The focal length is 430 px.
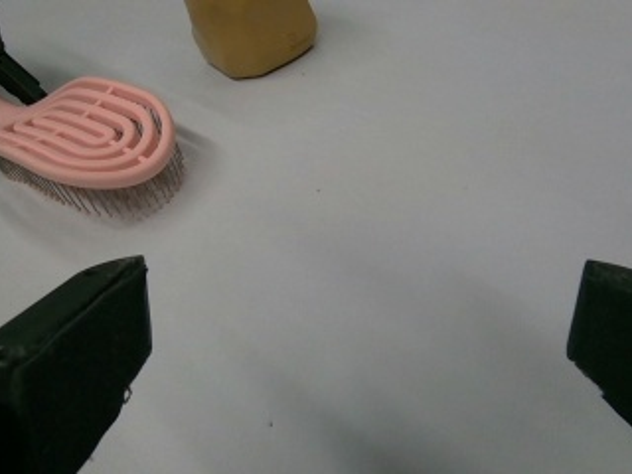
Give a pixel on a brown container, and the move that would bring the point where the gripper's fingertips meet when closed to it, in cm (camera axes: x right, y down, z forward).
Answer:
(249, 30), offset (-5.0, -13.5, 15.3)

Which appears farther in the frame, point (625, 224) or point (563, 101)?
point (563, 101)

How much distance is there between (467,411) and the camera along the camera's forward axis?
0.14m

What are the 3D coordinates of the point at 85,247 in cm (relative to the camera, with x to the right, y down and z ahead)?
(-11.4, 0.5, 21.2)

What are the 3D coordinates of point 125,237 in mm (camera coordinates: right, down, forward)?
(-95, 0, 213)

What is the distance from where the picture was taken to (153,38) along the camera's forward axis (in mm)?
356

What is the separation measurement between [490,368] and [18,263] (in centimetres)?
22.0

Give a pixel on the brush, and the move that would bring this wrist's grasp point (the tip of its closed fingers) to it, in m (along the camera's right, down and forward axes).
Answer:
[81,133], offset (-0.132, -0.061, 0.113)

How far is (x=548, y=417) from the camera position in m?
0.13

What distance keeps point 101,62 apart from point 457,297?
33.0 centimetres

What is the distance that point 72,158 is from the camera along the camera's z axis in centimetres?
21.2

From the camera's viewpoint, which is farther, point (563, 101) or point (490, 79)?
point (490, 79)

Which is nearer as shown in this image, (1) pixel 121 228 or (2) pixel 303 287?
(2) pixel 303 287

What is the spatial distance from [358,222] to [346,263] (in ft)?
0.08

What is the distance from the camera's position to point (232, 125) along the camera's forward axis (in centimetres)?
26.0

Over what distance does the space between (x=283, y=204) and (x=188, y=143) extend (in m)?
0.08

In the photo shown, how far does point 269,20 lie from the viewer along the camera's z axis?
0.27 metres

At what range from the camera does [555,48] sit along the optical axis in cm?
26.5

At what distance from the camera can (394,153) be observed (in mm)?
223
